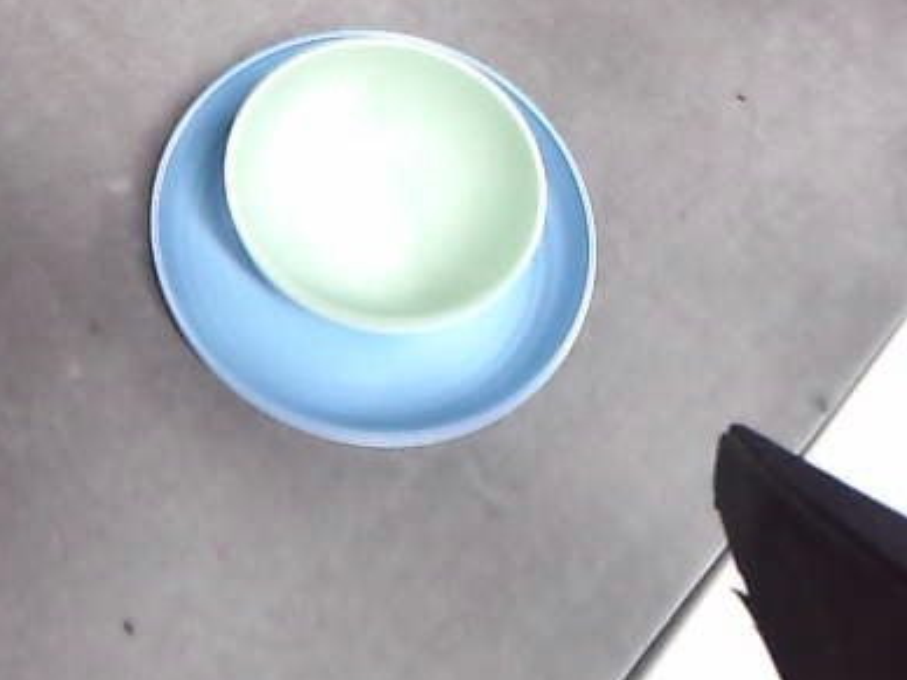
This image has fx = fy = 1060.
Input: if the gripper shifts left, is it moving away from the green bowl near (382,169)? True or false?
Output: true
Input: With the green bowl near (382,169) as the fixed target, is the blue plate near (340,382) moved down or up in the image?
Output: up
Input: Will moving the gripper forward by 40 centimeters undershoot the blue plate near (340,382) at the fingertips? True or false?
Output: false
